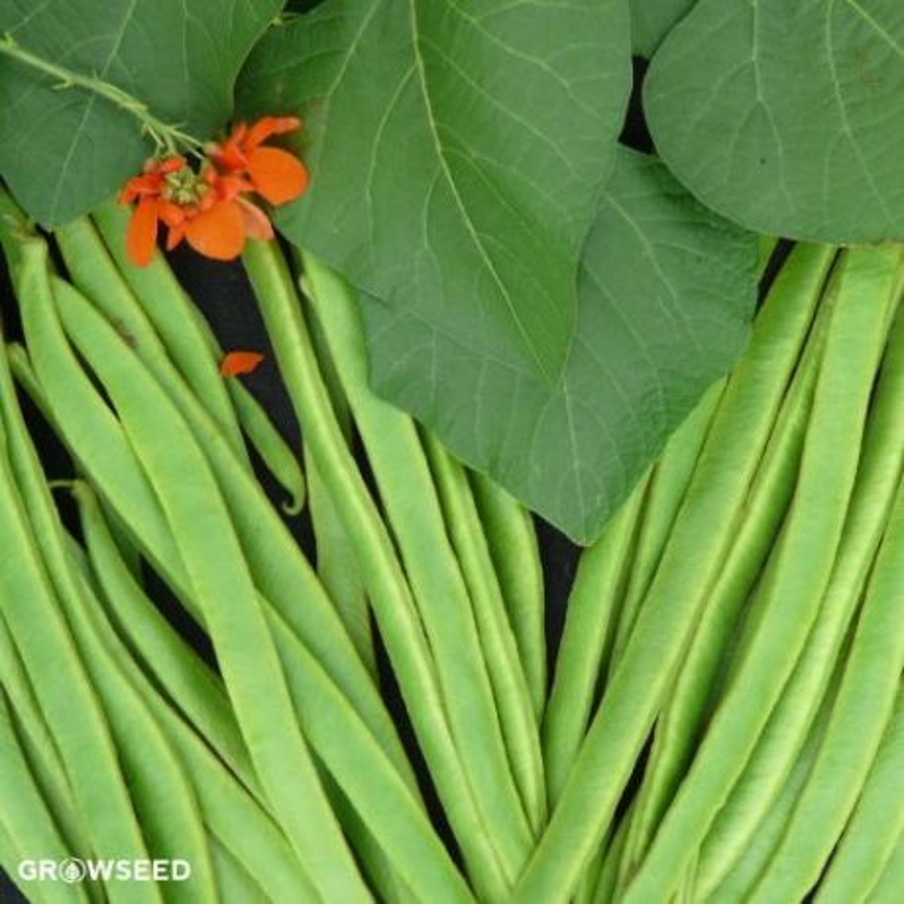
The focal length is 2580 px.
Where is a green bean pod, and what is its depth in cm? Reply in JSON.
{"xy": [376, 565], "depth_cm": 75.0}
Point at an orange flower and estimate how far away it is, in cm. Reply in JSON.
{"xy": [213, 193], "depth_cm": 71.5}
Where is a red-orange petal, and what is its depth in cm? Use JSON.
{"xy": [142, 232], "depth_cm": 72.0}
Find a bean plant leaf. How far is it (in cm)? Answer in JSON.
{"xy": [610, 362], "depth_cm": 75.1}
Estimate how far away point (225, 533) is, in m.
0.742
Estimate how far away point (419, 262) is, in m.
0.727
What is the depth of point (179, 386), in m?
0.754
